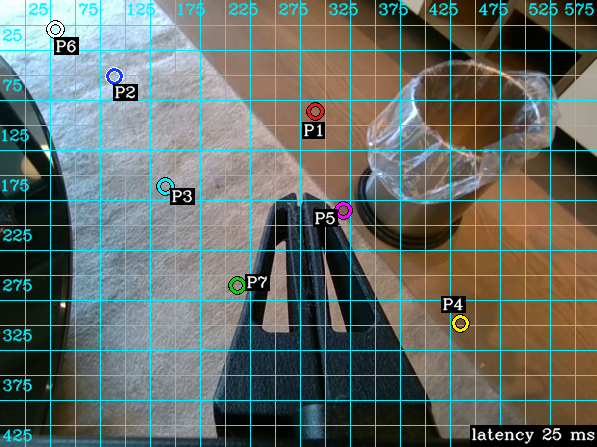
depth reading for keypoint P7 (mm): 782
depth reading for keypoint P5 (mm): 894
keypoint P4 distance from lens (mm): 804
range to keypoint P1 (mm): 1009
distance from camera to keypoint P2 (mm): 986
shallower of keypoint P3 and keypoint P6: keypoint P3
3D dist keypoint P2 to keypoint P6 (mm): 253
